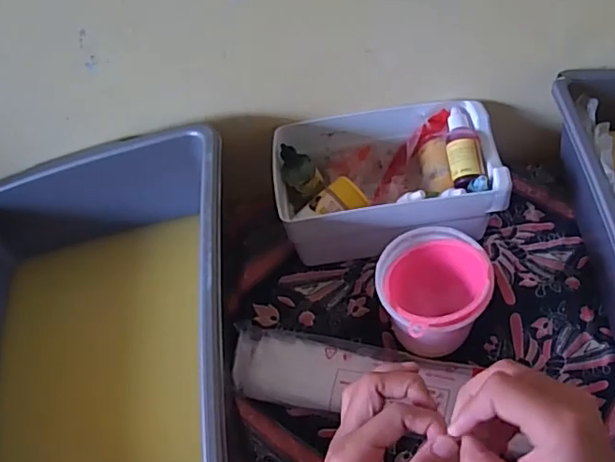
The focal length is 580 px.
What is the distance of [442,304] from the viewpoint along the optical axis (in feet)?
1.464

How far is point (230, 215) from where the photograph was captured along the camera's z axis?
58.1 cm

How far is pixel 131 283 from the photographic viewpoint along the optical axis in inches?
22.31

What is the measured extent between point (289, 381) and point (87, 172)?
27.9 centimetres

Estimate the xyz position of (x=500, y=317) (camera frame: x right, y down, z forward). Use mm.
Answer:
(172, 74, 489)

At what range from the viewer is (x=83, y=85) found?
0.468 m

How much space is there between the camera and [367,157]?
566mm

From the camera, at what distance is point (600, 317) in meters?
0.467

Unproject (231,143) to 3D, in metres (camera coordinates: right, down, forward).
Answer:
(-0.073, -0.085, 0.545)

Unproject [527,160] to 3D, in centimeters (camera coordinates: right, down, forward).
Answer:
(22.8, -8.2, 57.9)

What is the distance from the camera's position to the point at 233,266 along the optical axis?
1.815ft

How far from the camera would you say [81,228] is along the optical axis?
22.75 inches

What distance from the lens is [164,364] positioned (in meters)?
0.510
